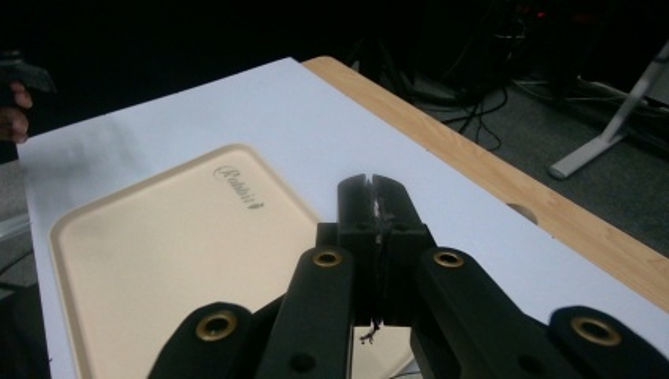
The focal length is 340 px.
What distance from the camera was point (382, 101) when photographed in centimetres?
64.3

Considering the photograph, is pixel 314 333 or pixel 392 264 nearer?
pixel 314 333

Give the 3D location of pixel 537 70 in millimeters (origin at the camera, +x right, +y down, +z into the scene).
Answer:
(1148, -673, 1910)

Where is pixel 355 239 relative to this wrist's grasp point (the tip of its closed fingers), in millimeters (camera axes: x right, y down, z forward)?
(-4, 3, -31)

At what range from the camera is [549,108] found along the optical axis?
1737 mm

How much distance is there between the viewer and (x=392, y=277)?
0.08m

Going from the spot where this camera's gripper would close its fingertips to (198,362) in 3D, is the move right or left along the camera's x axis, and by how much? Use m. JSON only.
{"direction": "left", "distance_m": 0.029}

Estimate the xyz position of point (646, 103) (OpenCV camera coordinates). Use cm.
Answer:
(151.2, -41.8, 164.2)

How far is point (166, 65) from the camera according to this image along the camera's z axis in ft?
3.29

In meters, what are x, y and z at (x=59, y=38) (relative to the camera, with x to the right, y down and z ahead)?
(-0.647, -0.358, 0.803)

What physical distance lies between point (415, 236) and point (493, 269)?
13.60 inches

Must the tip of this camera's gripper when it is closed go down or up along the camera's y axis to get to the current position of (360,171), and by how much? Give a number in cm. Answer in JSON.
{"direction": "up", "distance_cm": 3.5}

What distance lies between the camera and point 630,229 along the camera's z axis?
1188 mm

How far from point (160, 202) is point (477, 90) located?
5.470 ft

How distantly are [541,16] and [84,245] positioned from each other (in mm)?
2175

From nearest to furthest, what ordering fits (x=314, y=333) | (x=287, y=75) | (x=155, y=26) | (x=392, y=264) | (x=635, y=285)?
(x=314, y=333), (x=392, y=264), (x=635, y=285), (x=287, y=75), (x=155, y=26)

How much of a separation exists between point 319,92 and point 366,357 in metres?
0.47

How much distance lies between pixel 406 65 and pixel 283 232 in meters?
1.40

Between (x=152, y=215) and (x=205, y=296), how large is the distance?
0.468ft

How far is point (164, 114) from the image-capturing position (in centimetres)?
58.4

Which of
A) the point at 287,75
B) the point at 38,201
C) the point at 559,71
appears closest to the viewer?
the point at 38,201

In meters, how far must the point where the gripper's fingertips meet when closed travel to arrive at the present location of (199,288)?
0.30

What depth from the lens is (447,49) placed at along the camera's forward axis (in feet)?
4.92

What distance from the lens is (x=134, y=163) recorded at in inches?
19.55

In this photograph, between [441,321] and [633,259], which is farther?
[633,259]

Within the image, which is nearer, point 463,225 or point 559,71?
point 463,225

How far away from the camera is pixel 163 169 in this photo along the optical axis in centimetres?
48.6
